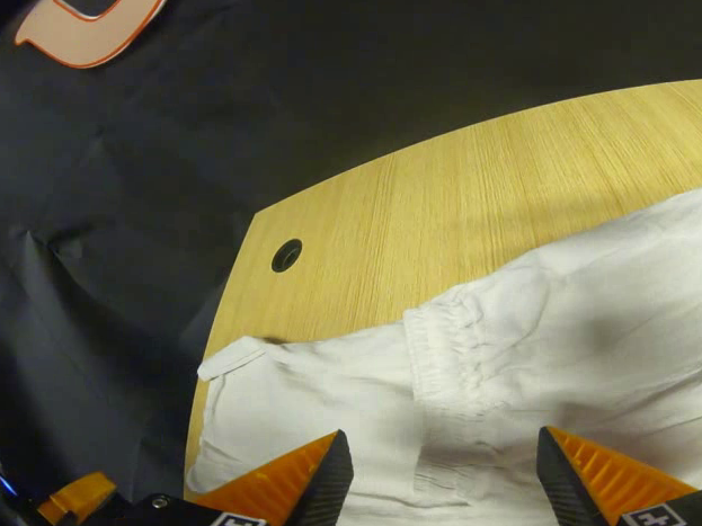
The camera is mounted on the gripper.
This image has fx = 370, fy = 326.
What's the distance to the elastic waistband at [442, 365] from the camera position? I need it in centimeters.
20.4 centimeters
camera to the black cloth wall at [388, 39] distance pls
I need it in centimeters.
30.4 centimeters
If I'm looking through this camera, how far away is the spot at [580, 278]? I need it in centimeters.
19.8 centimeters
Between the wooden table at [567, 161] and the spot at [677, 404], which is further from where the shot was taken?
The wooden table at [567, 161]
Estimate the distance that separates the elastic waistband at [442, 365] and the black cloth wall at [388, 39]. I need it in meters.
0.346 meters
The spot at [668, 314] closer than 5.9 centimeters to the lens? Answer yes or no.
No
